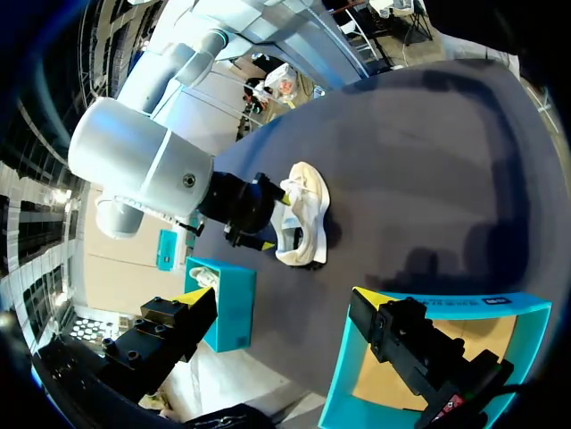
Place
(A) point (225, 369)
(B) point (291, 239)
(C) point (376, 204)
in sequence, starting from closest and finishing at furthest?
(C) point (376, 204)
(B) point (291, 239)
(A) point (225, 369)

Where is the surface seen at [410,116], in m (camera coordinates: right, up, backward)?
(0.325, 0.262, -0.348)

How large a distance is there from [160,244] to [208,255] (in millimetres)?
1062

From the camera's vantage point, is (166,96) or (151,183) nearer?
(151,183)

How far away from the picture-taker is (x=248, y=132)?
8.580ft

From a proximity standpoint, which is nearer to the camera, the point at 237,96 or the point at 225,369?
the point at 225,369

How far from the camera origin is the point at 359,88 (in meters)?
0.47

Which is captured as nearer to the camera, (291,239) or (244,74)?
(291,239)

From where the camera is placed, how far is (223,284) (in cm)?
53.4

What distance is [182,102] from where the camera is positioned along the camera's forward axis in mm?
1914

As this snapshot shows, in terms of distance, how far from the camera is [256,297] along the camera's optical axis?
0.61 m

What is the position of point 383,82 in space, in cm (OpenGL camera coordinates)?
(30.8, 42.2, -41.0)

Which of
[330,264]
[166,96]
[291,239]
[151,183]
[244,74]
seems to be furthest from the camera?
[244,74]

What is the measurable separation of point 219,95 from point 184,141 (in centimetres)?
288.4

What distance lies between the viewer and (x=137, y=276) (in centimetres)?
181.6

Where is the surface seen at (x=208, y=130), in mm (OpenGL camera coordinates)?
(-1038, 1223, -2245)

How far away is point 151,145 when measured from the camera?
0.15 metres

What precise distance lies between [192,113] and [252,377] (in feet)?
11.12

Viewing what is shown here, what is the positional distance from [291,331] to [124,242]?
2303 millimetres

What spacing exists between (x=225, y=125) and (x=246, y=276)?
8.248 feet

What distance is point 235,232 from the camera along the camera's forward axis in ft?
1.00

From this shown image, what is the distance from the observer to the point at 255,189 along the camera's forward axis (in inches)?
10.18

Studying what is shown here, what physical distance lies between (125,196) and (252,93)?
2.93 m
